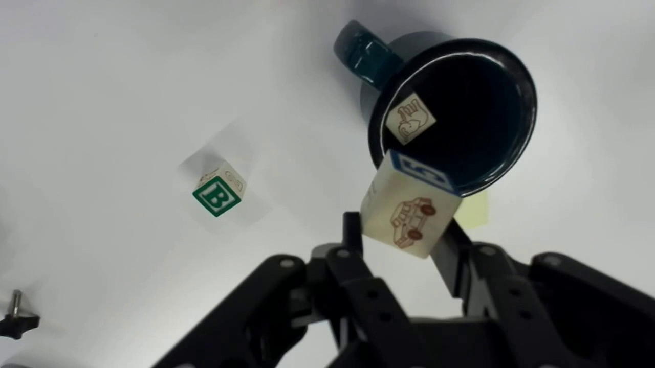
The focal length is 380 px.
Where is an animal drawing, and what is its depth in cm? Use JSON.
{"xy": [411, 118], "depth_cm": 27.4}
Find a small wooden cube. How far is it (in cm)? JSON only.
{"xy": [409, 209], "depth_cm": 15.0}
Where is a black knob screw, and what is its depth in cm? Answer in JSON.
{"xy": [20, 323], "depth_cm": 38.9}
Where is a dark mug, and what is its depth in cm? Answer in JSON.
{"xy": [486, 108], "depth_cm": 27.4}
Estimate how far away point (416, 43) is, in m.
0.240
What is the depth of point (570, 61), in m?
0.308
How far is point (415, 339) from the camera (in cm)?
7.9
